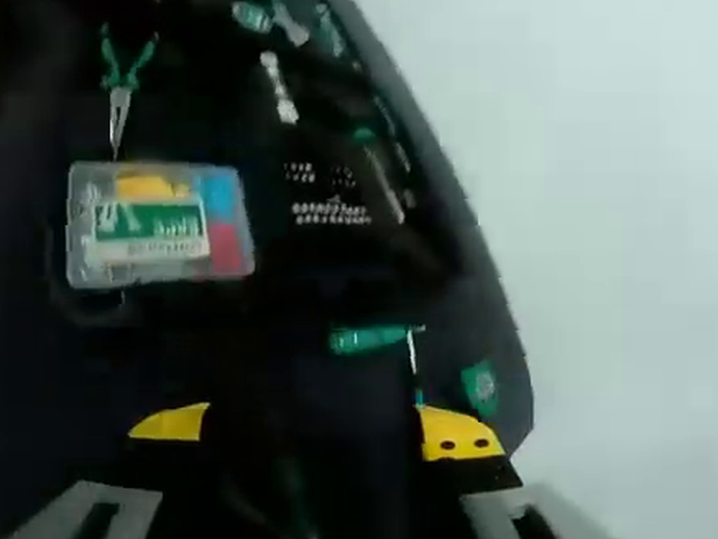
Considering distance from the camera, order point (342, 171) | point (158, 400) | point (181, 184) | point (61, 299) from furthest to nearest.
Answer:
point (342, 171) > point (181, 184) > point (158, 400) > point (61, 299)

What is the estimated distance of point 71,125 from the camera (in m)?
0.145

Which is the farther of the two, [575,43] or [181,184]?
[575,43]

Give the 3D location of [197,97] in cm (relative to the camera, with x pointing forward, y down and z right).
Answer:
(22.3, -13.3, -12.2)

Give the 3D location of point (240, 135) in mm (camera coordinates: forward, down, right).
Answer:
(238, -102, -88)

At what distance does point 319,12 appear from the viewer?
42.8 centimetres

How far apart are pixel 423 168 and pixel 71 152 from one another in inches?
15.10

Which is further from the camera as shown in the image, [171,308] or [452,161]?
[452,161]

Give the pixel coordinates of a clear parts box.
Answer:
[156, 222]

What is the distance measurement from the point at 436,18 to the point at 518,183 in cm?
40.5

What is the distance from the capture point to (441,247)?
382mm

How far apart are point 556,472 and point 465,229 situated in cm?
42.7

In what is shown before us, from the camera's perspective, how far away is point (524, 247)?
499 millimetres

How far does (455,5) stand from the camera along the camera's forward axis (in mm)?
541

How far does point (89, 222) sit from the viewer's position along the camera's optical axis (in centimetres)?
14.2

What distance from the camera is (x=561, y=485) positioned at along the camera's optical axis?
0.409 m

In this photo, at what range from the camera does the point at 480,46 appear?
0.524 meters

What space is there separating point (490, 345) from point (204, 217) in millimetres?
372

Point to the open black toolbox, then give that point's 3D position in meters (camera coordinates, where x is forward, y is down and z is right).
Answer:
(426, 260), at (0.351, -0.009, 0.069)
